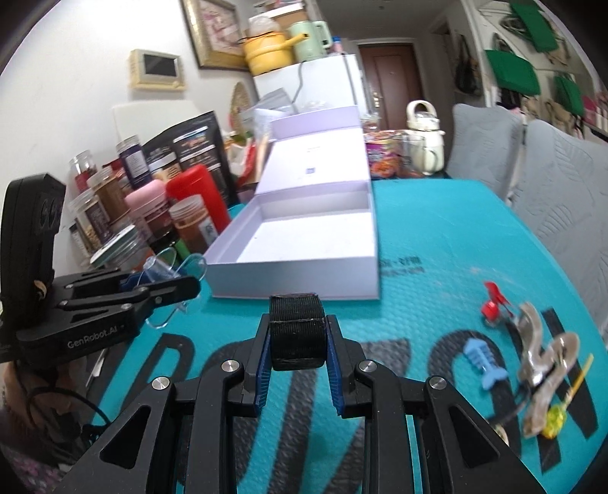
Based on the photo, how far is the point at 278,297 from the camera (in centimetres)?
12.2

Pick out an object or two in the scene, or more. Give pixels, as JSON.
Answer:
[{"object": "black ribbed band", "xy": [297, 331]}]

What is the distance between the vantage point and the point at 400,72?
2.545m

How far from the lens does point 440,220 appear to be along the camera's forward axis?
0.328 m

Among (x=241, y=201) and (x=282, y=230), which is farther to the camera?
(x=241, y=201)

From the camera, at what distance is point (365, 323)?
8.88 inches

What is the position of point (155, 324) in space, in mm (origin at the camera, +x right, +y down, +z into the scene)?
(-216, 98, 296)

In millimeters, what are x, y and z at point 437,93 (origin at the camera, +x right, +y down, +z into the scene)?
(1954, -2325, 2229)

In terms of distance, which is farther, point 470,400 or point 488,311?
point 488,311

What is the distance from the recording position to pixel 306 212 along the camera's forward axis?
17.61 inches

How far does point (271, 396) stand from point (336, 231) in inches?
10.60

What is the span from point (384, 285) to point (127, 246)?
0.365 meters

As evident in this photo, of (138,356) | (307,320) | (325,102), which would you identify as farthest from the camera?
(325,102)

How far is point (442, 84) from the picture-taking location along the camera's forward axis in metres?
2.005

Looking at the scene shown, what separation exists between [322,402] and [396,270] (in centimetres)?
18.1

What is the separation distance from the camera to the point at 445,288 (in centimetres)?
22.8

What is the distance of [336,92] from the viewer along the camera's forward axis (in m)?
0.882

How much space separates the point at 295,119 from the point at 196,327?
514mm
